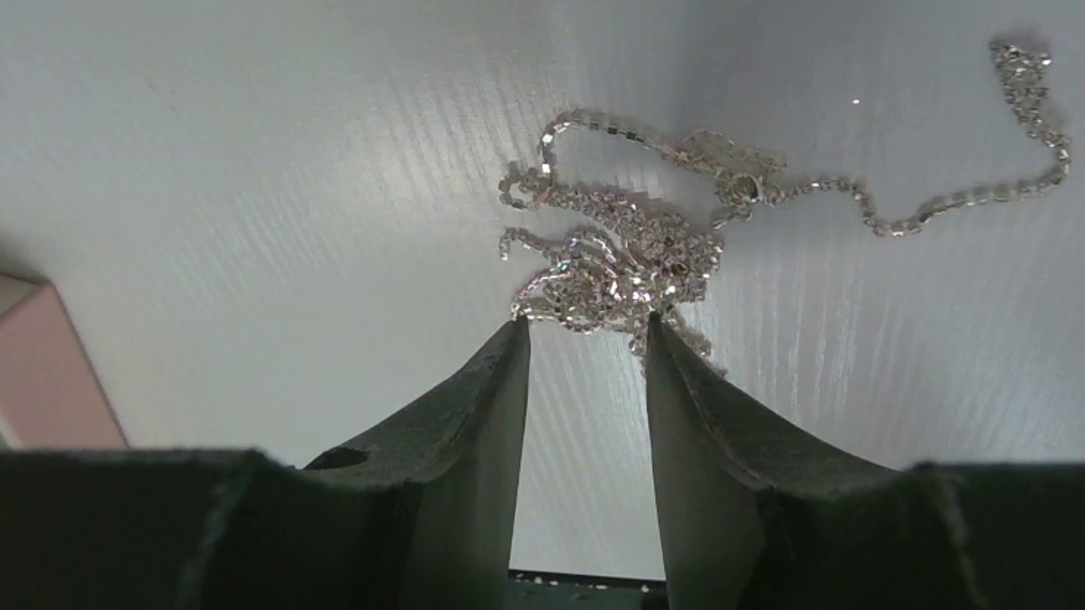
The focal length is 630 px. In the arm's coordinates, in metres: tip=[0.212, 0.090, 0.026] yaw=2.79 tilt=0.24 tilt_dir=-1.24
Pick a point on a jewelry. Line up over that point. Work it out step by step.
Jewelry: pixel (607, 283)
Going straight down, the gripper lands at: (598, 279)
Offset right in the image: about 0.002 m
Offset up in the image: about 0.000 m
Image right, in the arm's axes = (cos(yaw), sin(yaw)) = (cos(2.79), sin(2.79)) = (-0.939, 0.344)
Image up, in the arm's axes = (-sin(yaw), cos(yaw)) = (-0.344, -0.939)
Move = offset right * image right + offset up * image up = 0.002 * (-0.939, 0.344) + 0.000 * (-0.344, -0.939) = (-0.002, 0.001) m
New position = tip + move = (0.212, 0.090) + (-0.002, 0.001) = (0.210, 0.091) m
Distance to move = sqrt((-0.002)^2 + 0.001^2) = 0.002 m
Lined up to begin with (within 0.02 m)? 0.002 < 0.02, so yes
